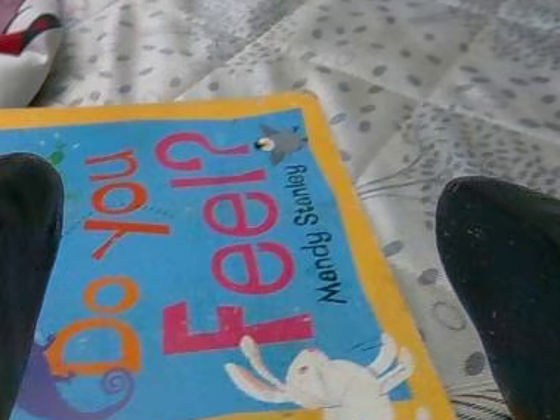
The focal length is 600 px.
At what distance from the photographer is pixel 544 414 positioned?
0.082m

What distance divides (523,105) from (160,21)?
197 mm

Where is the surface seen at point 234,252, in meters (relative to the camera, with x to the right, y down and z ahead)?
(-0.016, 0.014, 0.205)

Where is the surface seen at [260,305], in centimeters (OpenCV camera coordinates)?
(-0.6, 2.9, 19.0)

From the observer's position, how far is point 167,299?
0.189 m

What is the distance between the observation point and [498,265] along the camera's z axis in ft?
0.295

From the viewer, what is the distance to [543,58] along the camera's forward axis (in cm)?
32.0

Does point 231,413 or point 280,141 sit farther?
point 280,141

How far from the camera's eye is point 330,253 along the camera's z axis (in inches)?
8.21

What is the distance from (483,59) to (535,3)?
0.080 metres

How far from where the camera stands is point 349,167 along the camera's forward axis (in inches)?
10.00

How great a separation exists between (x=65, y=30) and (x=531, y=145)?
248mm

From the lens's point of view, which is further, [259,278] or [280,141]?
[280,141]

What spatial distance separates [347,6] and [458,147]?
0.436ft

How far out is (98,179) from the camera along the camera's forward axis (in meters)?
0.227

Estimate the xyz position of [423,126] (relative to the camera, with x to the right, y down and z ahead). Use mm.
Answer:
(63, -38, 276)

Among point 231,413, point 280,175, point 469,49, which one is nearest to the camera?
point 231,413

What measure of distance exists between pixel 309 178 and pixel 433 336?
73 millimetres

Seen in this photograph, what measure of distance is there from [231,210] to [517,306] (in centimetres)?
14.4

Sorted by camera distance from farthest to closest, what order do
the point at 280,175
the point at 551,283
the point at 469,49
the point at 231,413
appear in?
the point at 469,49
the point at 280,175
the point at 231,413
the point at 551,283

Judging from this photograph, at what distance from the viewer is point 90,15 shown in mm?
339

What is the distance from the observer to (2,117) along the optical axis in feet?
0.811

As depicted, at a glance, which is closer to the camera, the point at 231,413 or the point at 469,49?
the point at 231,413
